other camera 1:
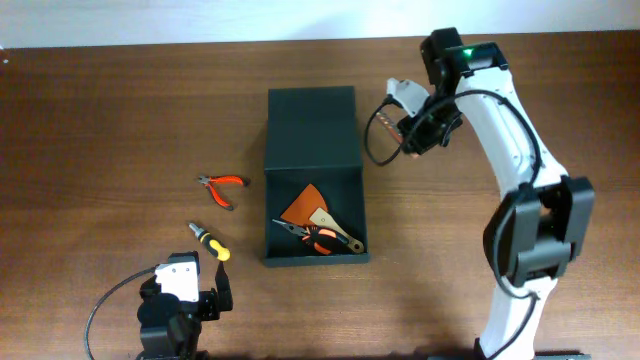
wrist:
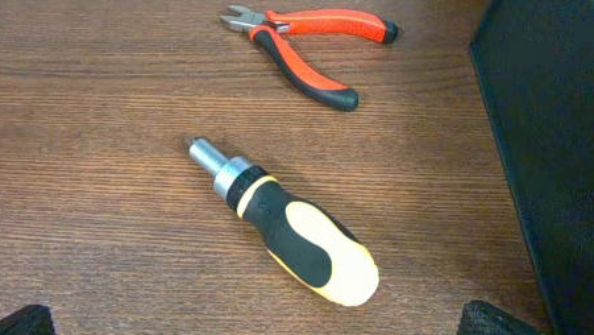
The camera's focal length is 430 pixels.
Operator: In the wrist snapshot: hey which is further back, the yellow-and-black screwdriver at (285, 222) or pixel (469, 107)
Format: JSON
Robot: {"result": "pixel (469, 107)"}
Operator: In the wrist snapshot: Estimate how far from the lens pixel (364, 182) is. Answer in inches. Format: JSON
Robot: {"result_in": 8.9}
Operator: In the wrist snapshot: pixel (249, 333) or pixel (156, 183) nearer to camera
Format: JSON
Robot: {"result": "pixel (249, 333)"}
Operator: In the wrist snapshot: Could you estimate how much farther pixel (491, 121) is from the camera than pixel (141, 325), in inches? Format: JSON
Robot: {"result_in": 2.6}
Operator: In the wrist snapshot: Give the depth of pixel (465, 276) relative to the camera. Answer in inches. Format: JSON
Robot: {"result_in": 7.9}
